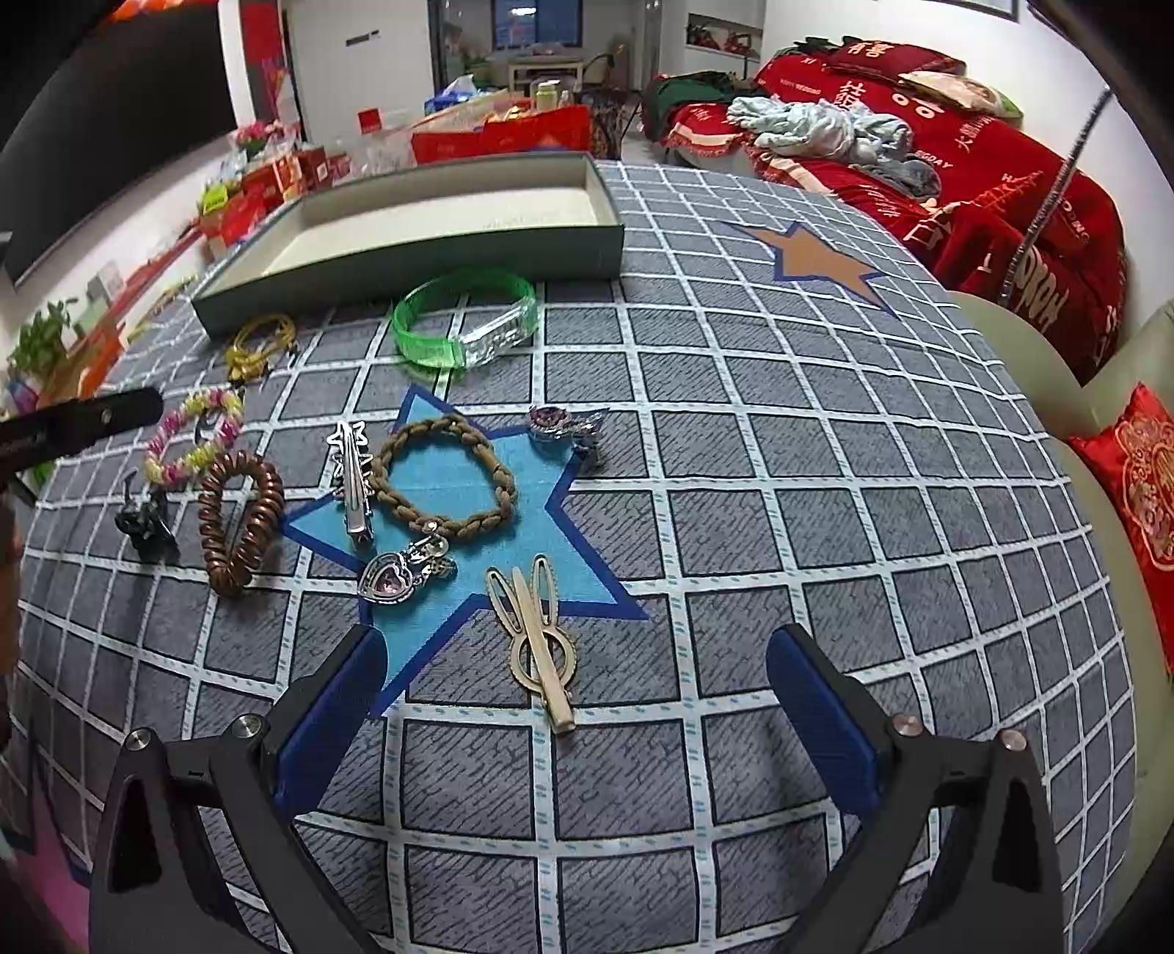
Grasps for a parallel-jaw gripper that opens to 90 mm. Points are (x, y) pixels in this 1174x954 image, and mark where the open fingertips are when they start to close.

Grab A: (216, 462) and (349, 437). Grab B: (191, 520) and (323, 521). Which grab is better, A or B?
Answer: B

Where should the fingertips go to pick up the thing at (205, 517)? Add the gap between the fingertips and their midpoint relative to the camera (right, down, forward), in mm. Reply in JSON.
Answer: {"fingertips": [[181, 545], [324, 492]], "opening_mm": 77, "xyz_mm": [-130, 7, 144]}

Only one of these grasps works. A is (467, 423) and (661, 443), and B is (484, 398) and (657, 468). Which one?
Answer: B

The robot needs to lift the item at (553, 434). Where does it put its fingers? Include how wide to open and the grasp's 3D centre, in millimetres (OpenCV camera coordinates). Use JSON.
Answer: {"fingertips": [[565, 485], [568, 388]], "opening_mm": 50, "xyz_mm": [-3, -26, 171]}

